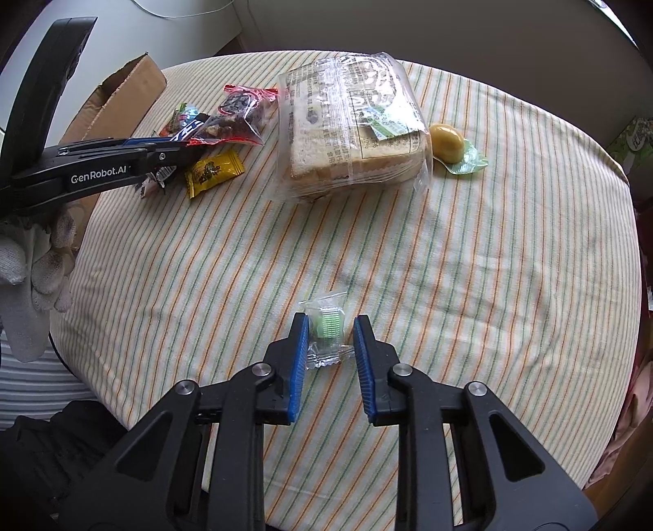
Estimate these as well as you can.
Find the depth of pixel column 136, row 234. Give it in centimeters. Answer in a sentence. The estimated depth of pixel column 136, row 234 from the camera is 16.6 cm.
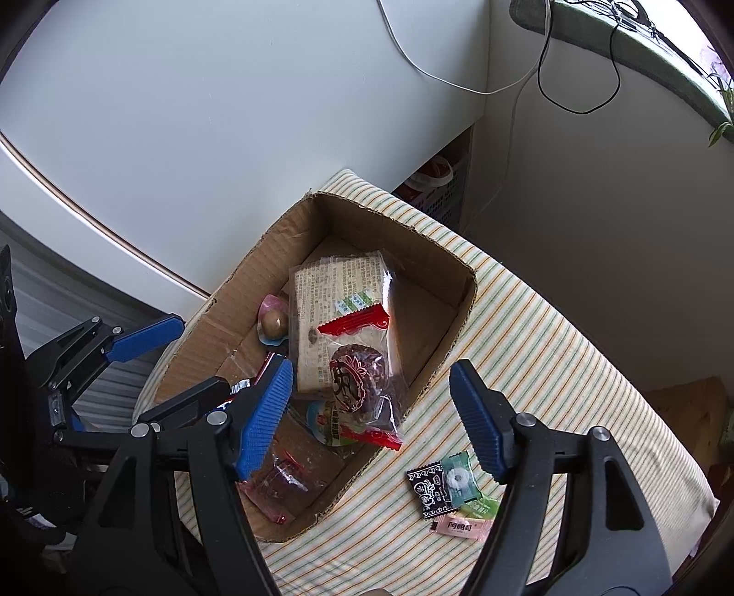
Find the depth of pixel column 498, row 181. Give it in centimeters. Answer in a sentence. The estimated depth of pixel column 498, row 181 from the camera is 61.0 cm.
